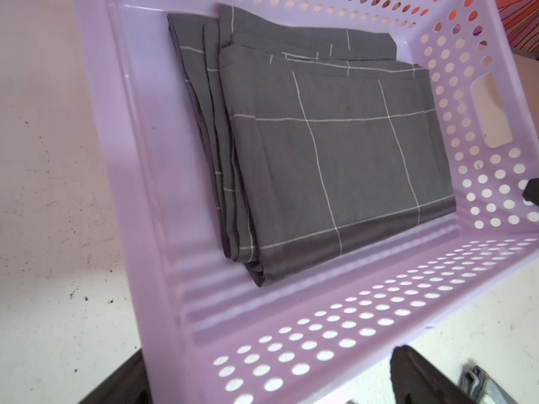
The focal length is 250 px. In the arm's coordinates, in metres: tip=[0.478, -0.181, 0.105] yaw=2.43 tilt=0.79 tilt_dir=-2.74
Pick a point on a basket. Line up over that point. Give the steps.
Basket: at (216, 327)
Going straight down, the gripper lands at: (225, 324)
Gap right in the image ≈ -0.006 m
Gap up in the image ≈ -0.001 m
Image right, in the arm's axes = (cos(yaw), sin(yaw)) = (cos(2.43), sin(2.43)) = (-0.757, 0.653)
Image up, in the arm's axes = (-sin(yaw), cos(yaw)) = (-0.653, -0.757)
Move = gap right × image right + gap up × image up = -0.006 × (-0.757, 0.653) + (-0.001) × (-0.653, -0.757) = (0.005, -0.003) m
New position = tip + move = (0.478, -0.181) + (0.005, -0.003) = (0.483, -0.184) m
Length of the move = √(0.005² + (-0.003)²) = 0.006 m
Lined up before the move (within 0.02 m)? 0.006 < 0.02, so yes
